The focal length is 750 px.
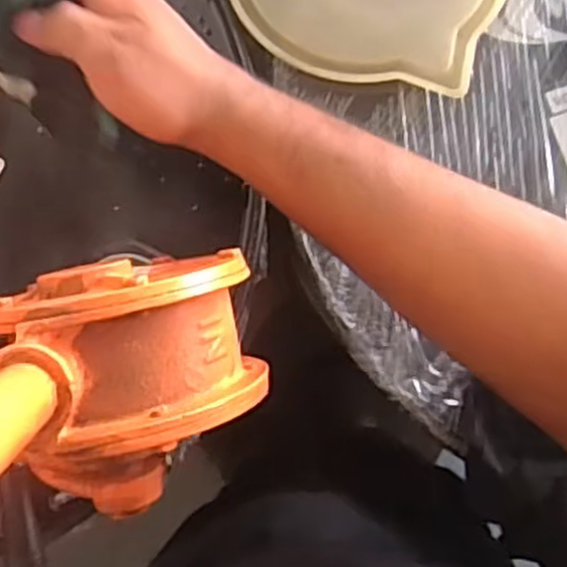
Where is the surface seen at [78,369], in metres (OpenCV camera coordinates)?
(-0.080, 0.033, 0.294)

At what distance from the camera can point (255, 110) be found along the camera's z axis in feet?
1.164

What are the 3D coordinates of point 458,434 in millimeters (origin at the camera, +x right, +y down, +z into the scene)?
(115, 97, 516)

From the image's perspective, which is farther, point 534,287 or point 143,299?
point 534,287

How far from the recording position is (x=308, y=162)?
1.161 ft

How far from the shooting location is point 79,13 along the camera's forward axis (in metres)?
0.330

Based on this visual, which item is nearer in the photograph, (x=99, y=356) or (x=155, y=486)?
(x=99, y=356)

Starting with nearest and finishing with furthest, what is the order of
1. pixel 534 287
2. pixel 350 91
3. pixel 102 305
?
pixel 102 305 < pixel 534 287 < pixel 350 91

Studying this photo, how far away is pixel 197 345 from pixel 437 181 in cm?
13.5

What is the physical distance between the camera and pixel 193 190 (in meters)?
0.634

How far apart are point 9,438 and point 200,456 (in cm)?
116.6

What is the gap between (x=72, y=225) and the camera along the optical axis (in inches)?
23.73

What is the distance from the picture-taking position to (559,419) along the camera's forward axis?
0.346 meters

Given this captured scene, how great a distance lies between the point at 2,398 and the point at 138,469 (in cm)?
12.5

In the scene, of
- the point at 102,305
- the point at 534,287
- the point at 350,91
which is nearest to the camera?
the point at 102,305

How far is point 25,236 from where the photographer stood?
1.893 feet

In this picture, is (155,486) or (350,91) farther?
(350,91)

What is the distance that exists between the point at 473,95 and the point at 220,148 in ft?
0.767

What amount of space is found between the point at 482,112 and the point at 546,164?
0.184ft

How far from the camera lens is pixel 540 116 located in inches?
20.42

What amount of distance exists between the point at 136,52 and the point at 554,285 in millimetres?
212

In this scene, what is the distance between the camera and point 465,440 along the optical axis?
1.679 ft

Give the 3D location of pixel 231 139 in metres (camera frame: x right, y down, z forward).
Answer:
(-0.025, -0.071, 0.359)
